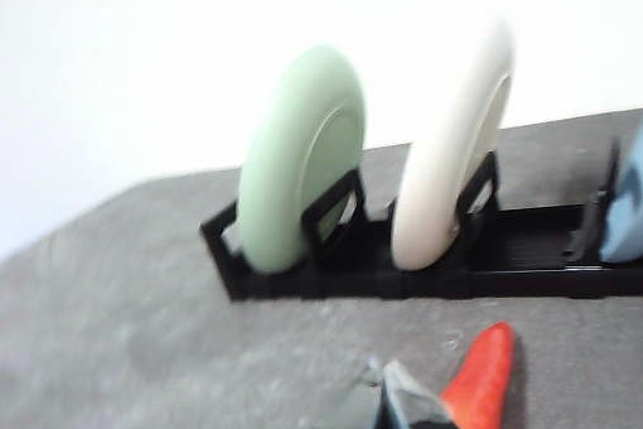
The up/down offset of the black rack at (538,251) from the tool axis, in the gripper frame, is 8.0cm down.
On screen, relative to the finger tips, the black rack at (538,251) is higher.
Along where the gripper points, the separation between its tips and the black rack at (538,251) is 31.5cm.
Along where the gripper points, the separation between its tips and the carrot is 13.4cm.
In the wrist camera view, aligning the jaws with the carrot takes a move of 4.6cm right and 9.5cm down.
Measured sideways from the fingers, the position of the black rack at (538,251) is 12.5cm right.
